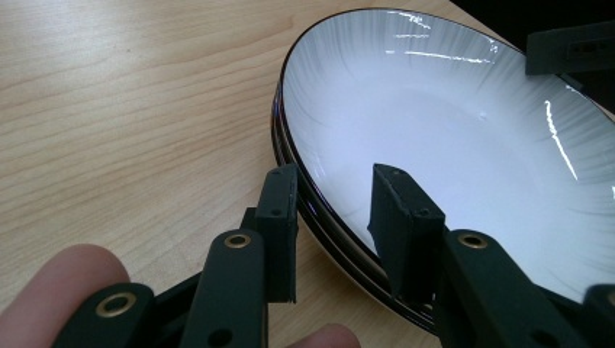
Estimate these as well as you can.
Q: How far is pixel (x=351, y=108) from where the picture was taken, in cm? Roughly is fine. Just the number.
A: 17
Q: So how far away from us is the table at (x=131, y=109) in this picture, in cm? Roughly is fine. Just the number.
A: 16
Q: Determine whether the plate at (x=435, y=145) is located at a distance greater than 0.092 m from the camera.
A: Yes.
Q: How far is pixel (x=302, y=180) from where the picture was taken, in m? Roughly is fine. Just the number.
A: 0.09
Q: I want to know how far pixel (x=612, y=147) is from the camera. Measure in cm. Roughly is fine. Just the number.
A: 17
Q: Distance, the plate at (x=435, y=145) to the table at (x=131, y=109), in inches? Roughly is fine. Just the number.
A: 7
